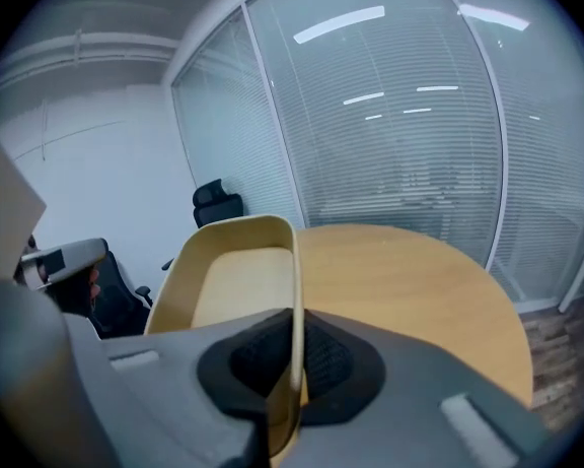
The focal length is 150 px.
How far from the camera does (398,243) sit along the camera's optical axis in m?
0.472

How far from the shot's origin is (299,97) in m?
0.651

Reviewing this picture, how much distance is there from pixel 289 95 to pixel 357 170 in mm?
553

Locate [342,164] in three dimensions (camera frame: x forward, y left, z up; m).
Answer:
(0.722, -0.256, 0.354)

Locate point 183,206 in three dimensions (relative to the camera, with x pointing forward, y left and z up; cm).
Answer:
(146.6, 119.0, 29.6)

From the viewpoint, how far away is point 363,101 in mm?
529

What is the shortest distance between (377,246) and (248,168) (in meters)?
0.946

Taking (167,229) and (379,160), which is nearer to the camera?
(379,160)

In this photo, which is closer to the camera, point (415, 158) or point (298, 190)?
point (415, 158)

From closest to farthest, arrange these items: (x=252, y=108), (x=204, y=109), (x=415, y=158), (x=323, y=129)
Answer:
(x=415, y=158)
(x=323, y=129)
(x=252, y=108)
(x=204, y=109)

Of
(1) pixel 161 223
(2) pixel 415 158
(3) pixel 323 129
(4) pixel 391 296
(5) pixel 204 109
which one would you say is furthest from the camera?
(1) pixel 161 223

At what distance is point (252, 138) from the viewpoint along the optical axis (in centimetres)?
89.2

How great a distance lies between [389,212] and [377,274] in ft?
1.587

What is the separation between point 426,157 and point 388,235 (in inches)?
16.30

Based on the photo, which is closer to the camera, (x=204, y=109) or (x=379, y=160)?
(x=379, y=160)

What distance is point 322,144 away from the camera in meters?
0.720

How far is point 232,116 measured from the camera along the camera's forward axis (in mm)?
879

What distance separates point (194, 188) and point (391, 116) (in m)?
1.800

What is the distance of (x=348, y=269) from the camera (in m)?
0.431

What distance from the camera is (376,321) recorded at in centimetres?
25.4

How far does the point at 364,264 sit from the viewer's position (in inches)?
16.97

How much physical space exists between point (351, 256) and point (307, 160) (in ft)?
1.914

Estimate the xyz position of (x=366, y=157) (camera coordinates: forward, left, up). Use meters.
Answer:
(0.649, -0.358, 0.369)
